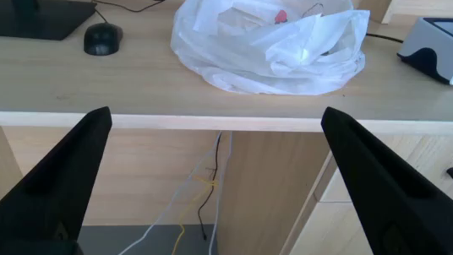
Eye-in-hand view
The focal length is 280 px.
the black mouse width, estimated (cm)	5.3
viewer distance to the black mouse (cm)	40.9
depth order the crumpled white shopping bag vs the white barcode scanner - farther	white barcode scanner
